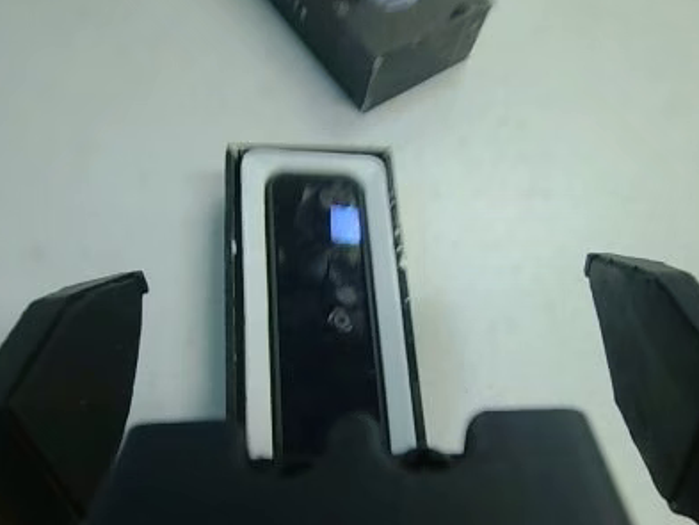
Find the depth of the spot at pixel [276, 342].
13.6 cm.
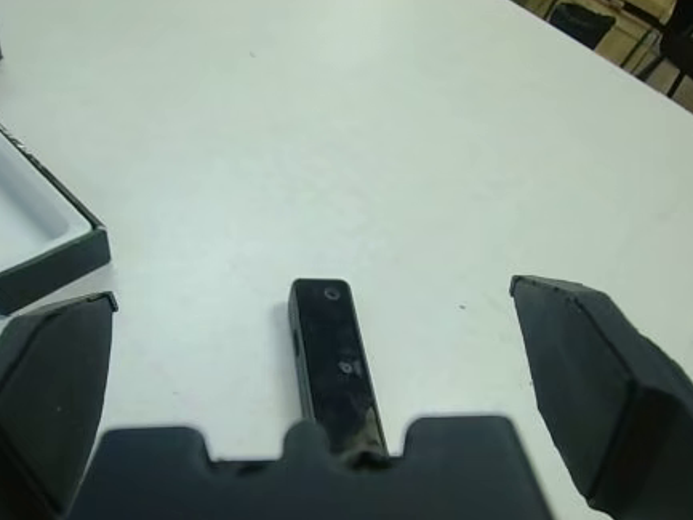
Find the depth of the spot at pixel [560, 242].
31.3 cm.
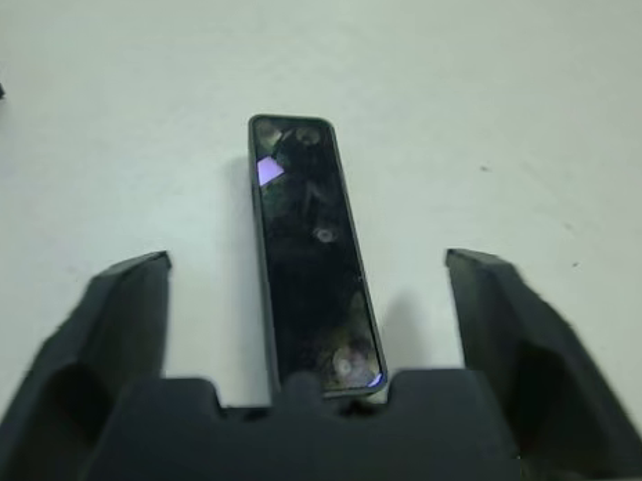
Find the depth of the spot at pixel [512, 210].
15.8 cm.
